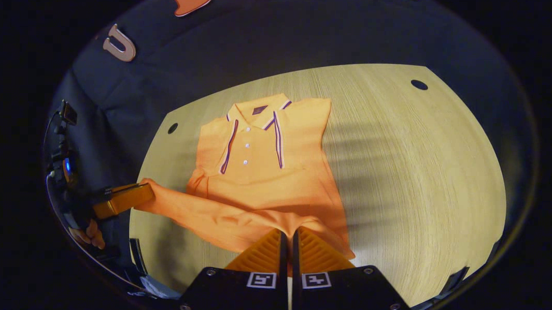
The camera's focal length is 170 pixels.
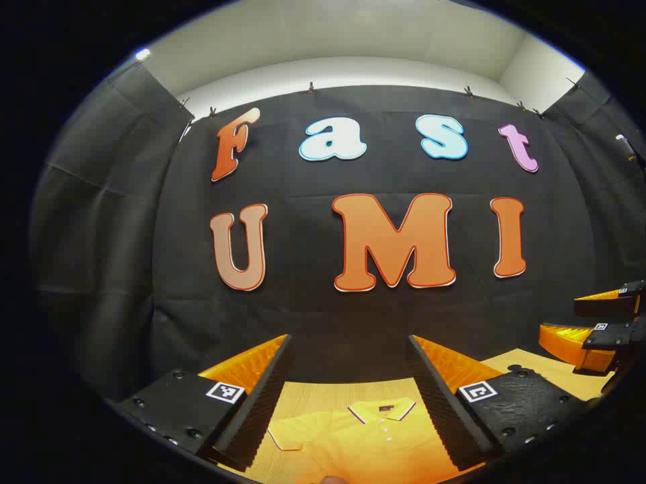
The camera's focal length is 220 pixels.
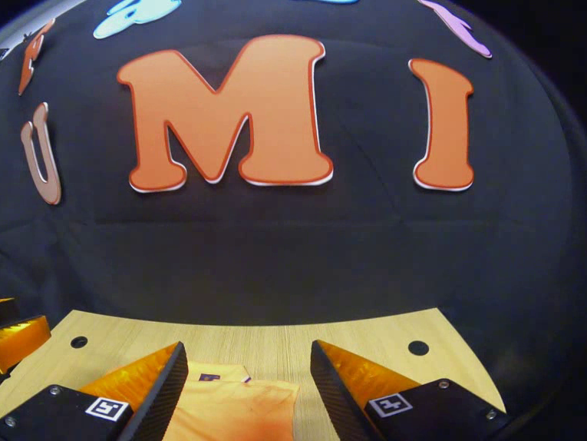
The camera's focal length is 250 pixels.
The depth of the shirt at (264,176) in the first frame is 293 millimetres.
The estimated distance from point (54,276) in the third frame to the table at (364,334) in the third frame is 865 millimetres.
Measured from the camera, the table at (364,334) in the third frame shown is 500 millimetres away.
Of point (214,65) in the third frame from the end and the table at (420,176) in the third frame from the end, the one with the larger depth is point (214,65) in the third frame from the end.
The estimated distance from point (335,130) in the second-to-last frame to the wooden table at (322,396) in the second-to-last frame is 1043 millimetres.
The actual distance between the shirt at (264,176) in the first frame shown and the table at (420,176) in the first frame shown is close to 275 millimetres.
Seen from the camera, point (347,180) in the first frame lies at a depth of 243 millimetres.
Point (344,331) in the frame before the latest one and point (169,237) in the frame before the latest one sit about 765 millimetres from each other.
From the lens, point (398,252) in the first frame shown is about 150 millimetres away.
